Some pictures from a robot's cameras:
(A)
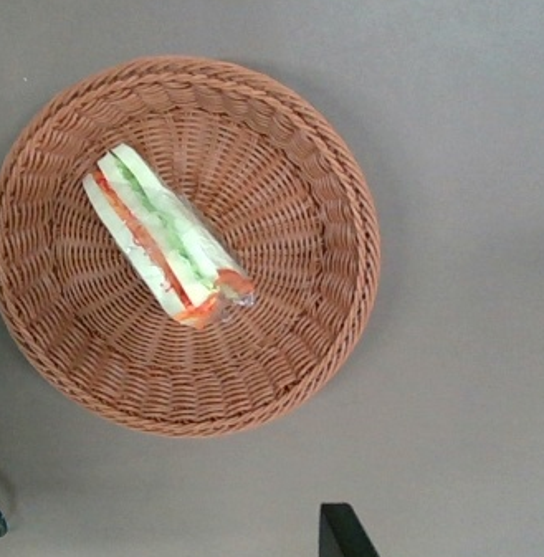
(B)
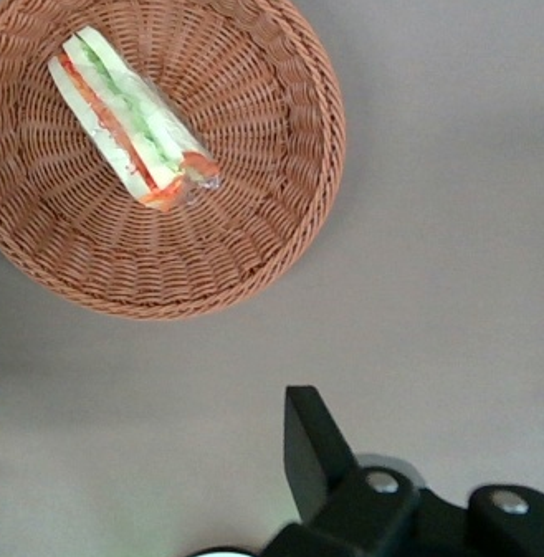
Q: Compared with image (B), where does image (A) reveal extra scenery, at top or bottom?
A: top
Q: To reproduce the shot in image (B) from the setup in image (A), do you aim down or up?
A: down
